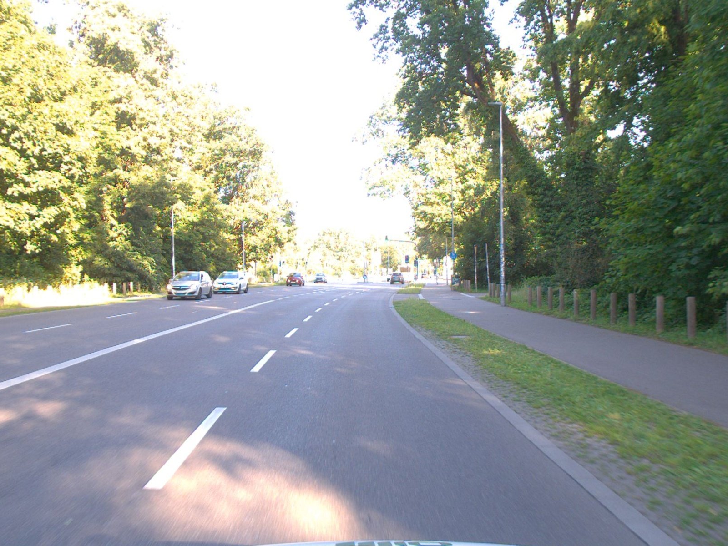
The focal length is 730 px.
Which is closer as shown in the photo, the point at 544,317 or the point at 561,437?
the point at 561,437

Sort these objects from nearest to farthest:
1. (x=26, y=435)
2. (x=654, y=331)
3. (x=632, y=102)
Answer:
(x=26, y=435) < (x=654, y=331) < (x=632, y=102)

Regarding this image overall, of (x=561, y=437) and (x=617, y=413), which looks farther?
(x=617, y=413)

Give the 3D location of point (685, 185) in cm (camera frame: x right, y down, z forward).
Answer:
(764, -197, 1752)

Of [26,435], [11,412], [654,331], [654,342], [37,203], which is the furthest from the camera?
[37,203]

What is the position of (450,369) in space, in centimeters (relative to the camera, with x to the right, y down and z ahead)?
(137, 146, 1168)

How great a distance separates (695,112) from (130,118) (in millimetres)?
42185

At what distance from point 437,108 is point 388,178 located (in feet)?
119

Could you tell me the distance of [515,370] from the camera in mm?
11378

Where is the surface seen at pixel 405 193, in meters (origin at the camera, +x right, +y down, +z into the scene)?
(4.18, -7.71, 74.35)

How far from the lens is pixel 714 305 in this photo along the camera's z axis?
17.5 metres

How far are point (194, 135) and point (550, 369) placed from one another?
58985 millimetres

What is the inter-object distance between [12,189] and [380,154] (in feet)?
161

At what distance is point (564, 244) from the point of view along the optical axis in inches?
1227

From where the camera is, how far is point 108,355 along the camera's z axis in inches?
506

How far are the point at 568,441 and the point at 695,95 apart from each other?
40.0 feet

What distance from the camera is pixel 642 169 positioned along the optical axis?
19.1 metres

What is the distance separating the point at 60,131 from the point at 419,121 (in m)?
15.8

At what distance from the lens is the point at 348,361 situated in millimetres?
12626

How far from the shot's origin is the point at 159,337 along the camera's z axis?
16.4 metres

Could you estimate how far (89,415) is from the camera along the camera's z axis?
7592mm

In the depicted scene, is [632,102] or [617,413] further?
[632,102]

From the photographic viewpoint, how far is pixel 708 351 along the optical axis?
13.4 m
